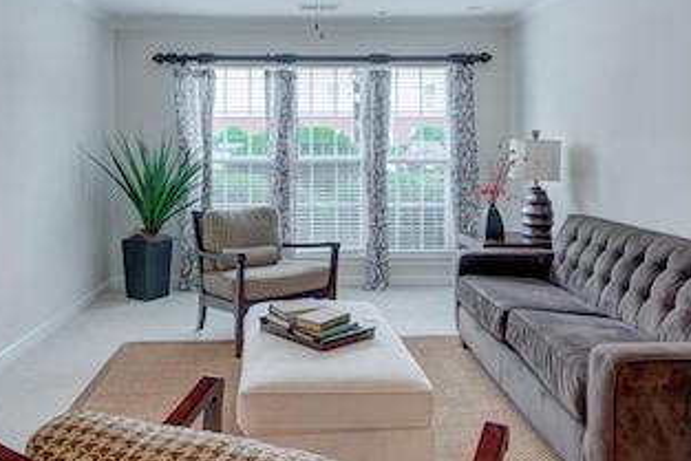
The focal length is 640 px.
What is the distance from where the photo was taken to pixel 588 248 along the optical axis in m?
3.77

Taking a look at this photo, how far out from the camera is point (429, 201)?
238 inches

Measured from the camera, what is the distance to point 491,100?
19.3 ft

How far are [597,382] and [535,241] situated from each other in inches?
91.9

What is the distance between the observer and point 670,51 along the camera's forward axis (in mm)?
3325

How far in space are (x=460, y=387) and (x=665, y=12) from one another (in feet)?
7.49

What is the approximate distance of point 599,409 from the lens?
88.1 inches

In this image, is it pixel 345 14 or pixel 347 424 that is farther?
pixel 345 14

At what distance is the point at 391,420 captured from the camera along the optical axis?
243 cm

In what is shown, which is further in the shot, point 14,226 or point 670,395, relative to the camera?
point 14,226

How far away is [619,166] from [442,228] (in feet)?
7.55

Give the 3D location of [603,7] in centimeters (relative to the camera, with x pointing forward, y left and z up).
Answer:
(404, -167, 145)

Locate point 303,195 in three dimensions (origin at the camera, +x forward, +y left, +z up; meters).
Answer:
(5.93, 0.40, 0.35)

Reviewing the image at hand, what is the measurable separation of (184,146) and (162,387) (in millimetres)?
2629

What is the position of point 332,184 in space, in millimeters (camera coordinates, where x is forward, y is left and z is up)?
(5952, 132, 457)

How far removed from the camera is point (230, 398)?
331 cm

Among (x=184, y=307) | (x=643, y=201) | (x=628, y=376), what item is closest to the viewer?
(x=628, y=376)

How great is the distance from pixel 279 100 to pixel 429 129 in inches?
56.6

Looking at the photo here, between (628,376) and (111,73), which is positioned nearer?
(628,376)

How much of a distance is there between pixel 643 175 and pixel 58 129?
387cm

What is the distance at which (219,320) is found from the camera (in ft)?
16.0

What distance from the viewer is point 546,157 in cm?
443

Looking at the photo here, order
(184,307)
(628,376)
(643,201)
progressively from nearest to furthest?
(628,376) → (643,201) → (184,307)
